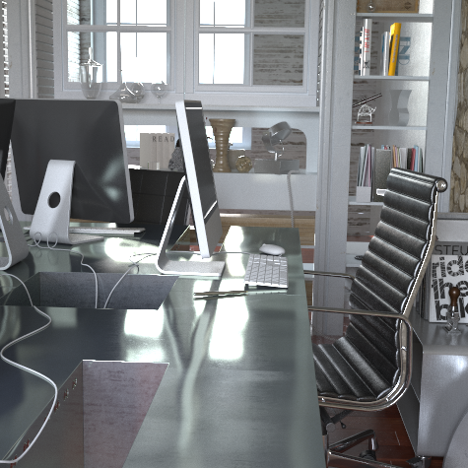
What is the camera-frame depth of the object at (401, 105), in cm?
459.2
